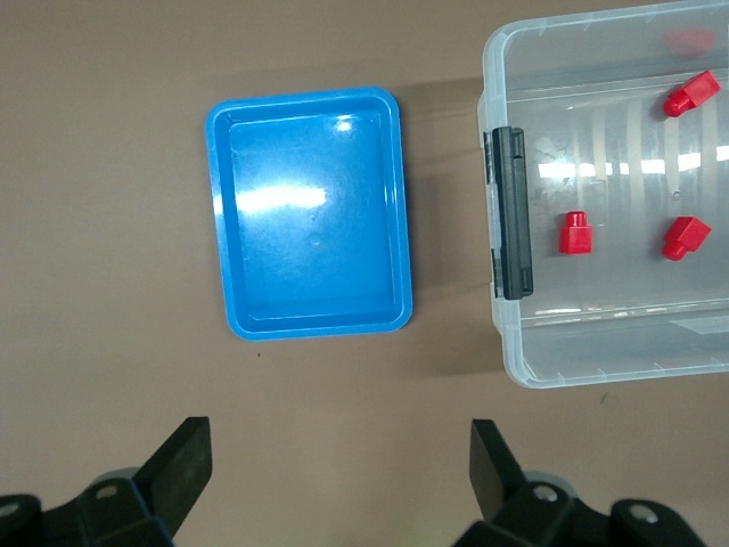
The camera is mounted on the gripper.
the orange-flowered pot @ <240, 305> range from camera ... Not in the image.
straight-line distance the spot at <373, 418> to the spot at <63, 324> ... 49.0 centimeters.
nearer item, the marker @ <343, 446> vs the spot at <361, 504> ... Not in view.
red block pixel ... <574, 233>
